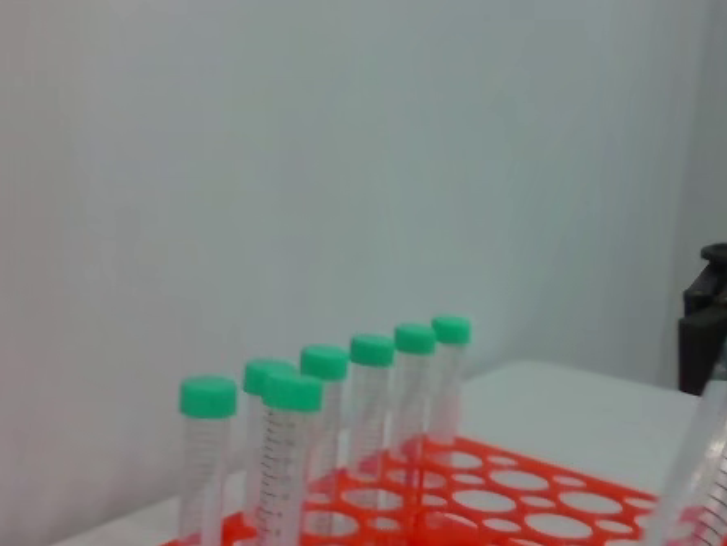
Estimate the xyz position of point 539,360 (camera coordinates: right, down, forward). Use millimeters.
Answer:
(167, 83, 943)

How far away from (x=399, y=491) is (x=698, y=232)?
34.64 inches

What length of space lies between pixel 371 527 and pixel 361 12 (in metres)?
0.33

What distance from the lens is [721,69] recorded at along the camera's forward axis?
3.910 ft

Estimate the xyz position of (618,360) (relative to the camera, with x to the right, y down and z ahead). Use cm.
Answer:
(28.5, 9.8, 112.0)

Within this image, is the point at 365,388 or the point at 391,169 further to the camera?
the point at 391,169

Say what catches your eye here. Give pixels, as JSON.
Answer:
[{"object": "test tube", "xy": [721, 466]}]

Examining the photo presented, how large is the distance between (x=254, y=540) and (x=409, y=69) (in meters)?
0.38

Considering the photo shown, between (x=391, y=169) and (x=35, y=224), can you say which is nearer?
(x=35, y=224)

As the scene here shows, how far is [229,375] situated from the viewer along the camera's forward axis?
57.8 cm

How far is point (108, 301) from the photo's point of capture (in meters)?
0.49

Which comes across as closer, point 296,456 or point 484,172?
point 296,456

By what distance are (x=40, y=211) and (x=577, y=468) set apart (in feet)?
1.20

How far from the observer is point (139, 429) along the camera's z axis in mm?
529

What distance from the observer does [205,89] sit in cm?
51.8

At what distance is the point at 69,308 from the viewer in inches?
18.72

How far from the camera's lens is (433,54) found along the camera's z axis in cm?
69.1

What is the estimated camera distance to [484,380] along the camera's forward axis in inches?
31.69
